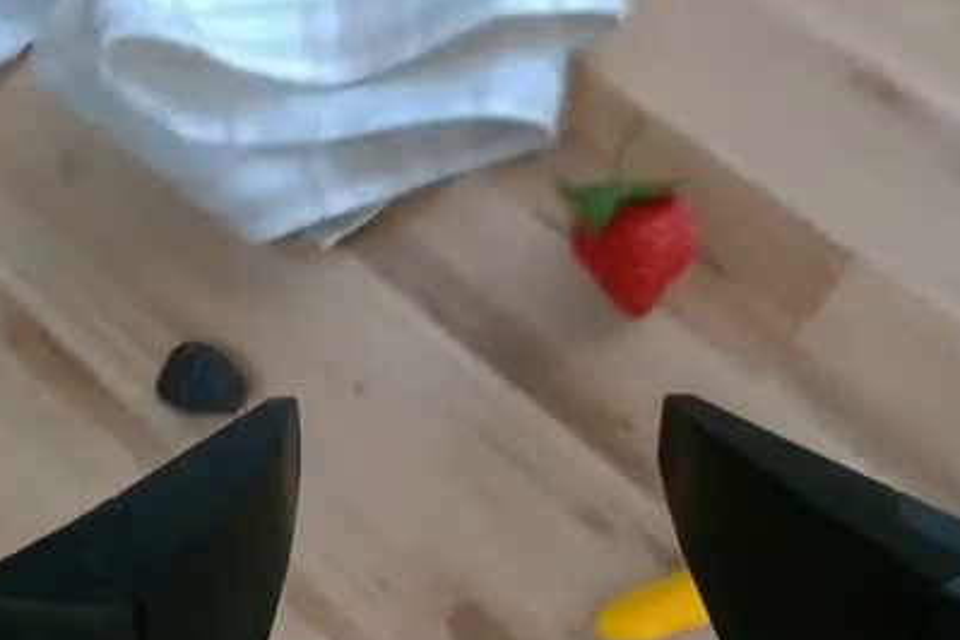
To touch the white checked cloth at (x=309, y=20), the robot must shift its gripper 0.042 m left, 0.050 m up and 0.144 m forward.
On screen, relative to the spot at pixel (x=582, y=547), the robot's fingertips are higher.
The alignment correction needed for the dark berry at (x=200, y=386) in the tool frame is 0.077 m left and 0.055 m down.
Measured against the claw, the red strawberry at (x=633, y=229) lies right.
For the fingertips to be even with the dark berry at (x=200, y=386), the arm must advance 0.118 m.
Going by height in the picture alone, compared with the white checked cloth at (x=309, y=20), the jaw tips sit lower.
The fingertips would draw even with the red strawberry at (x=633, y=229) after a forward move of 0.096 m.
